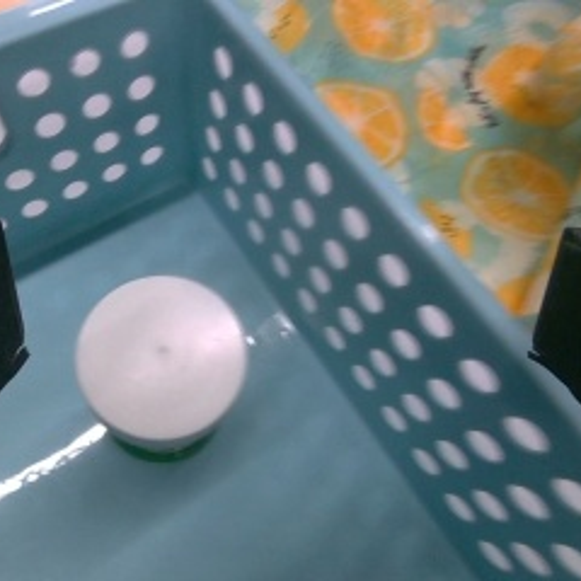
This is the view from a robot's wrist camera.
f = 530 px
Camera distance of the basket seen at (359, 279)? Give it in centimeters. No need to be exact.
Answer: 14 centimeters
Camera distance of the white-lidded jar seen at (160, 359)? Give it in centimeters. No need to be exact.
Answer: 12 centimeters
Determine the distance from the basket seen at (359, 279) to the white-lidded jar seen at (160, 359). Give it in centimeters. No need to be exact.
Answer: 6 centimeters
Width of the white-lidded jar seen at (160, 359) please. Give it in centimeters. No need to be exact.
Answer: 4 centimeters
